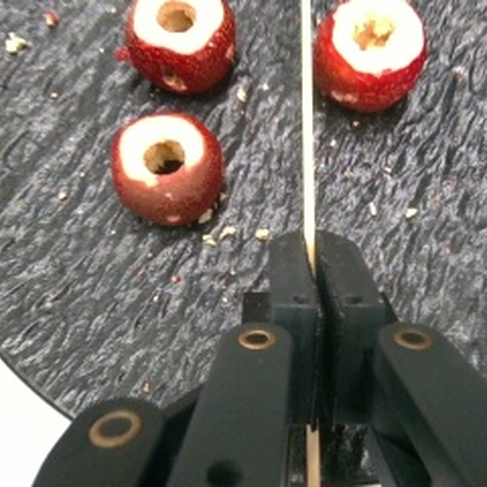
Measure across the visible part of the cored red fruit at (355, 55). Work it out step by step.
Actual size ≈ 3.0 cm
Edges: (313, 55), (425, 55)
Size in pixels = 425 - 313 = 112 px
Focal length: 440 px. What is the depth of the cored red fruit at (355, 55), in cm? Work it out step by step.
Depth = focal length × actual size / size in pixels = 440 × 3.0 / 112 = 11.8 cm
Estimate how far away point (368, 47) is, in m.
0.12
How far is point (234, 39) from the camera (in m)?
0.13
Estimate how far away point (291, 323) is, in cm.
7.8
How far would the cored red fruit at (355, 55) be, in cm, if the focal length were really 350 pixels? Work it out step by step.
Depth = focal length × actual size / size in pixels = 350 × 3.0 / 112 = 9.4 cm
